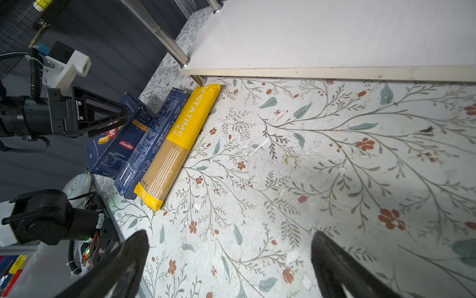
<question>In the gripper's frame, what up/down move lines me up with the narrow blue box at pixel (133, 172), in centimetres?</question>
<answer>Go 13.1 cm down.</answer>
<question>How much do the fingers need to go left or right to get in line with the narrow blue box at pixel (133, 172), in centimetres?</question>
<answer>Looks like 22.5 cm to the left.</answer>
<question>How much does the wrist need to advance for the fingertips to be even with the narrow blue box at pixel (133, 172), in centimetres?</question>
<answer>25.1 cm.</answer>
